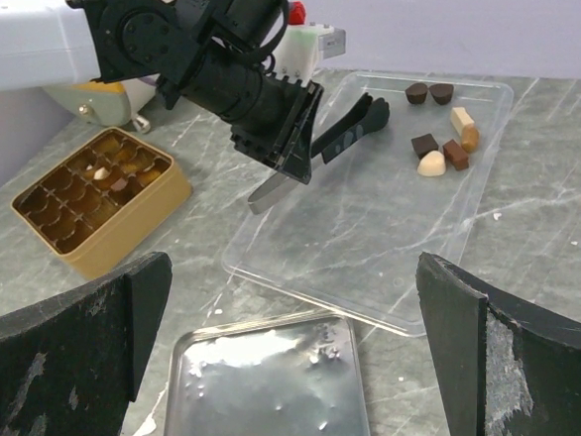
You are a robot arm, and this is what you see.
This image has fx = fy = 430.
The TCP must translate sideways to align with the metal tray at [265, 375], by 36 millimeters left.
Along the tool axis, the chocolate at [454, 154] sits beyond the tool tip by 294 millimeters.
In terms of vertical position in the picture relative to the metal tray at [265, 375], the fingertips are further up.
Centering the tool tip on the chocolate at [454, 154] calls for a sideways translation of 175 millimeters right.
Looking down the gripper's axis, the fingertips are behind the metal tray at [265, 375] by 60 millimeters.
